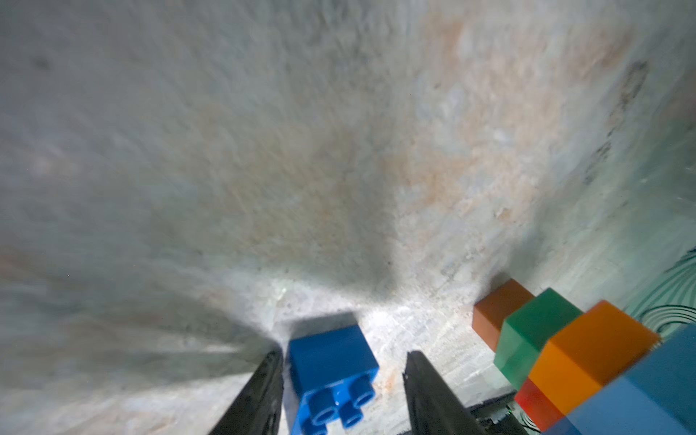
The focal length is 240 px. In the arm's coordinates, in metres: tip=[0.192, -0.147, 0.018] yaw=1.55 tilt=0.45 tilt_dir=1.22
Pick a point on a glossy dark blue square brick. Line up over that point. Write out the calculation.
Glossy dark blue square brick: pixel (330, 361)
Where the gripper would land: (343, 360)
Offset right in the picture ≈ -0.006 m
Offset up in the picture ≈ 0.005 m
Picture right, in the arm's axes = (cos(yaw), sin(yaw)) = (cos(1.55), sin(1.55)) = (0.021, 1.000)
Picture up, in the arm's axes = (-sin(yaw), cos(yaw)) = (-1.000, 0.021)
Move = offset right × picture right + offset up × picture up = -0.006 × (0.021, 1.000) + 0.005 × (-1.000, 0.021) = (-0.005, -0.006) m
New position = tip + move = (0.192, -0.147) + (-0.005, -0.006) = (0.187, -0.153) m
Distance to move = √((-0.005)² + (-0.006)²) = 0.008 m
Lined up before the move (within 0.02 m)? 0.008 < 0.02, so yes
